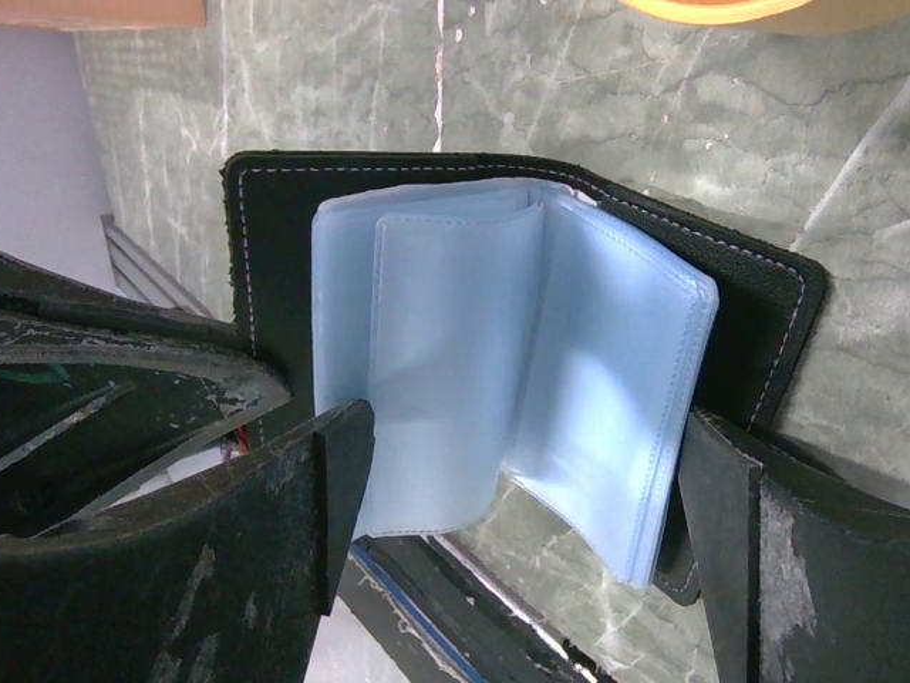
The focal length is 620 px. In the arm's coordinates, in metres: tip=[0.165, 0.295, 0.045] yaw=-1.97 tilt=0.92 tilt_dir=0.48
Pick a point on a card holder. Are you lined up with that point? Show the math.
Card holder: pixel (512, 316)
Spot straight below the gripper: (574, 394)
Error right in the image ≈ -0.008 m
Error up in the image ≈ 0.023 m
Image right, in the arm's axes = (cos(yaw), sin(yaw)) = (cos(-1.97), sin(-1.97)) = (-0.389, -0.921)
Image up, in the arm's axes = (-sin(yaw), cos(yaw)) = (0.921, -0.389)
Move = error right * image right + error up * image up = -0.008 * (-0.389, -0.921) + 0.023 * (0.921, -0.389) = (0.024, -0.002) m
Target = tip + move = (0.165, 0.295) + (0.024, -0.002) = (0.189, 0.293) m
Distance to move = sqrt(0.024^2 + (-0.002)^2) = 0.024 m
Lined up (within 0.02 m)? 0.024 >= 0.02, so no
